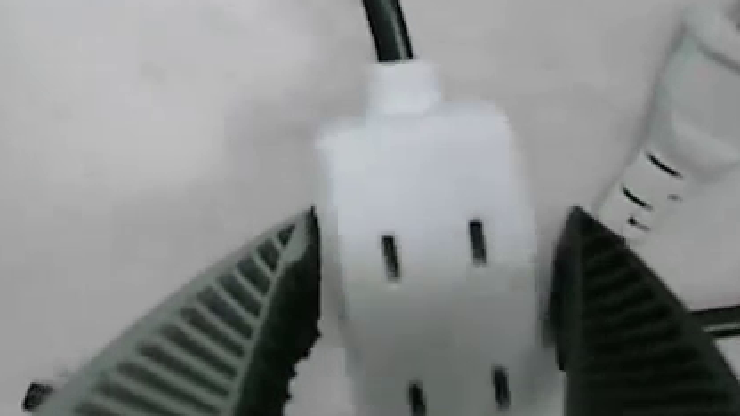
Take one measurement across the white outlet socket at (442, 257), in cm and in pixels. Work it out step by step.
True size ≈ 3.0 cm
Edge pixels: (328, 275), (538, 243)
Size in the image = √((538 − 328)² + (275 − 243)²) = 212 px
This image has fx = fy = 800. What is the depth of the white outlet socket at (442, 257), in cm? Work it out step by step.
Depth = focal length × true size ÷ size in the image = 800 × 3.0 ÷ 212 = 11.3 cm
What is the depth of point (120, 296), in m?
0.151
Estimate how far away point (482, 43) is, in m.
0.133
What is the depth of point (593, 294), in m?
0.107
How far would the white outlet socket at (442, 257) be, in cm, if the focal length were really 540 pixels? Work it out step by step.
Depth = focal length × true size ÷ size in the image = 540 × 3.0 ÷ 212 = 7.6 cm
